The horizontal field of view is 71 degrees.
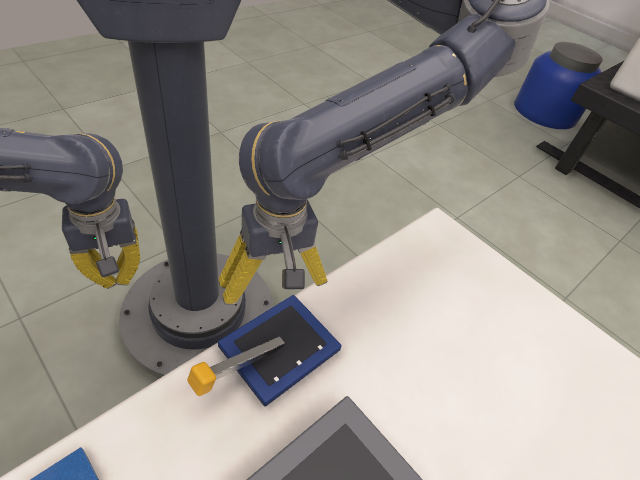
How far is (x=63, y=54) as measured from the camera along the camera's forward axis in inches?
109.88

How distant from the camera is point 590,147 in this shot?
2.857 m

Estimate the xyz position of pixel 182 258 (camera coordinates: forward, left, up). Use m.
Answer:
(1.308, 0.403, -0.054)

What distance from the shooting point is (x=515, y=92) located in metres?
3.250

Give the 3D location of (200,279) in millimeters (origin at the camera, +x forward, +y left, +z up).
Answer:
(1394, 373, -123)

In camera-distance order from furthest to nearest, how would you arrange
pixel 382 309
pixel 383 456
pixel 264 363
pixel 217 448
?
pixel 382 309 → pixel 264 363 → pixel 217 448 → pixel 383 456

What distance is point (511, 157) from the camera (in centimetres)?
265.8

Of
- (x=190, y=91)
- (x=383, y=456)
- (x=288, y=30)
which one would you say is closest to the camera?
(x=383, y=456)

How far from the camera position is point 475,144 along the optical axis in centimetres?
270.4

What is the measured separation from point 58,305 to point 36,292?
107mm

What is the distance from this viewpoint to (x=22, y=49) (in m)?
2.768

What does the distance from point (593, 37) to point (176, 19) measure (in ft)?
15.583

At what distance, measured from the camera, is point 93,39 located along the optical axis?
297.0 centimetres

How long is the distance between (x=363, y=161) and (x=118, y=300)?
4.656ft

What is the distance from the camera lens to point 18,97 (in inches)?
95.54

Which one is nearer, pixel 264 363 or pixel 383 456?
pixel 383 456

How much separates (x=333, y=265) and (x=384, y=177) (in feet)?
2.289

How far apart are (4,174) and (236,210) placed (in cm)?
152.1

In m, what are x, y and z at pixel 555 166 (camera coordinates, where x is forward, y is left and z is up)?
(2.654, -1.402, 0.437)

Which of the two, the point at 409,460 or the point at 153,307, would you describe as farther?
the point at 153,307

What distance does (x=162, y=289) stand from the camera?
1549mm

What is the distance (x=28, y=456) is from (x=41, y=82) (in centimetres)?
212.6
